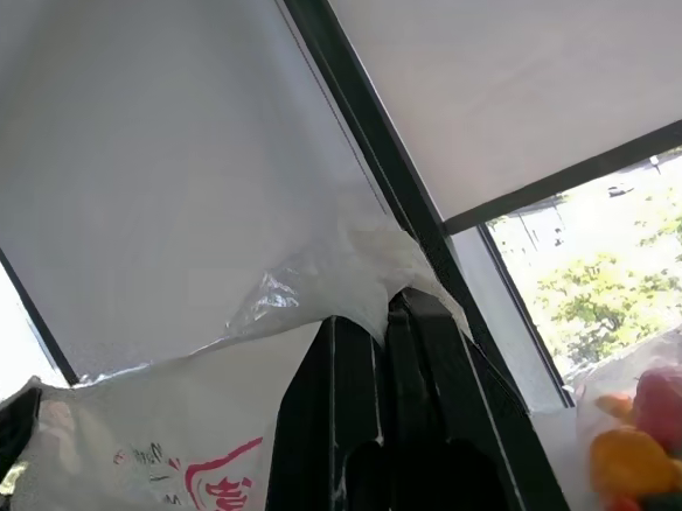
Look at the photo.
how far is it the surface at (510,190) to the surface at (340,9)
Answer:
About 423 millimetres
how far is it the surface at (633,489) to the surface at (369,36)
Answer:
About 713 millimetres
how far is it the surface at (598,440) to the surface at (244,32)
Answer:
About 838 millimetres
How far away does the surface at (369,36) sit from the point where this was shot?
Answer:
About 774 millimetres
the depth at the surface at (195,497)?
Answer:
About 162 millimetres
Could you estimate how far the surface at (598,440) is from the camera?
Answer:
About 414 millimetres
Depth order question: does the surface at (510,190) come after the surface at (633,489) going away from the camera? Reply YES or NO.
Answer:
YES
